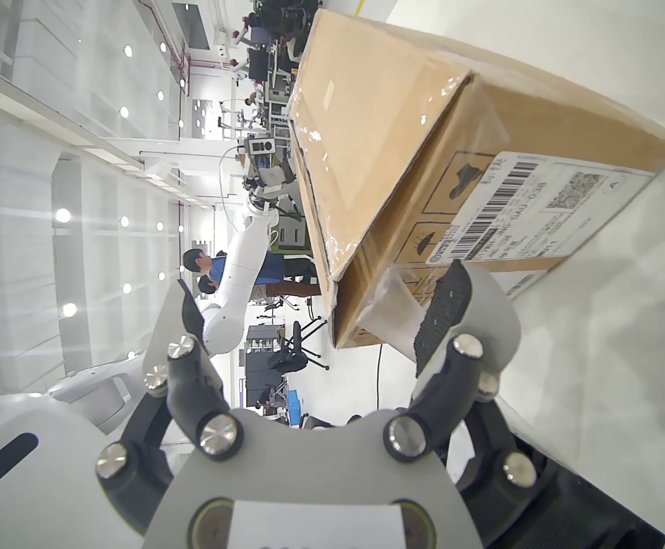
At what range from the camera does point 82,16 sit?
2.973 meters

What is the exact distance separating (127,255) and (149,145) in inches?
81.85

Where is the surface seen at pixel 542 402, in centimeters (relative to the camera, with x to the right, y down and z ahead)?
(19.6, 12.3, 19.9)

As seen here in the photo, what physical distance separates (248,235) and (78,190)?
485.8cm

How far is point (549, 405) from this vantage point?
0.629 ft

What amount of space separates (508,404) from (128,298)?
593.8 centimetres

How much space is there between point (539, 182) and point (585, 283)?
11.7cm

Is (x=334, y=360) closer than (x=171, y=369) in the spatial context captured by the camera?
No

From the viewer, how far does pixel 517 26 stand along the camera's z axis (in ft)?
0.654

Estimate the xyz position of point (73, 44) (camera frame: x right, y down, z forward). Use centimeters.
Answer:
(-342.4, -302.6, 295.7)

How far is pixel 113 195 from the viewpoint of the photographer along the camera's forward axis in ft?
14.188

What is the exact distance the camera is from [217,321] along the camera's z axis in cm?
58.2

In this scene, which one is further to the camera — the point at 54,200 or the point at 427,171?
the point at 54,200

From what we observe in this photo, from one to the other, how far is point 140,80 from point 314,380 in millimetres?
6166

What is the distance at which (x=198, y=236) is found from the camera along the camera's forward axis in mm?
6346

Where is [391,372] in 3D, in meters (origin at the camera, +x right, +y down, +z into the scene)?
(0.468, 0.735, 1.638)

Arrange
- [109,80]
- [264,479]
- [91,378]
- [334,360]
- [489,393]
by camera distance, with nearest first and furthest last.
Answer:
1. [264,479]
2. [489,393]
3. [91,378]
4. [334,360]
5. [109,80]

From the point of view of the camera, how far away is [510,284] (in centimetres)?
19.2

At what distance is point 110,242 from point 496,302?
567.3 centimetres

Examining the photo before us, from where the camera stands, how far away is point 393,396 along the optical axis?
5.277 ft

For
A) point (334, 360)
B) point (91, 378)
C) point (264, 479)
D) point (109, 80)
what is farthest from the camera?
point (109, 80)

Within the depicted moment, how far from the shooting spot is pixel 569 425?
17.4 centimetres

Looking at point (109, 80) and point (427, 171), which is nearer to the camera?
point (427, 171)
